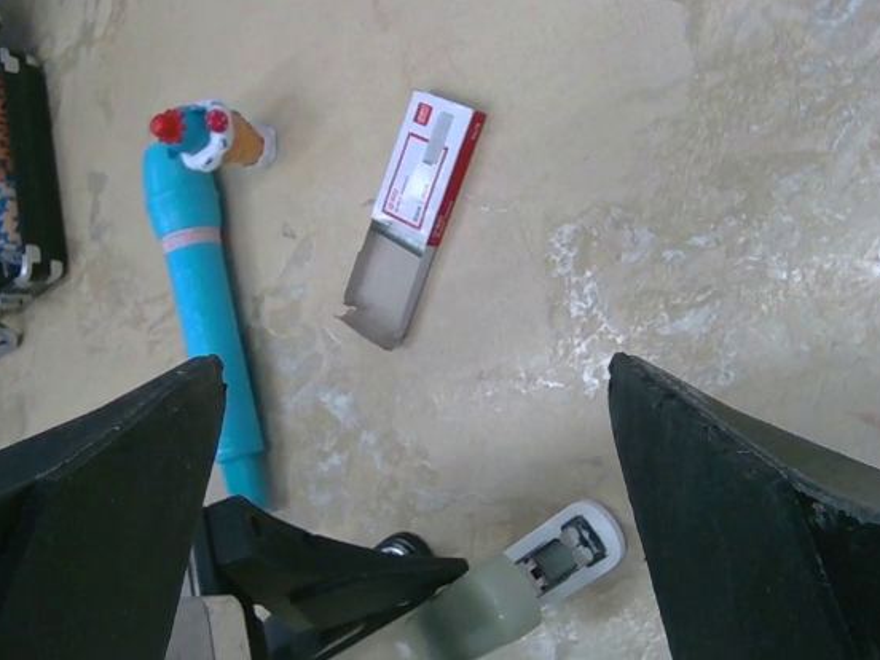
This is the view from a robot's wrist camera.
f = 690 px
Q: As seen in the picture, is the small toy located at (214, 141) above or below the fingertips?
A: above
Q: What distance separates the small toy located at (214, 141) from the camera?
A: 377 mm
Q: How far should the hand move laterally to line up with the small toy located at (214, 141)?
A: left: 109 mm
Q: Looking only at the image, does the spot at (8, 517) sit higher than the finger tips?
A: no
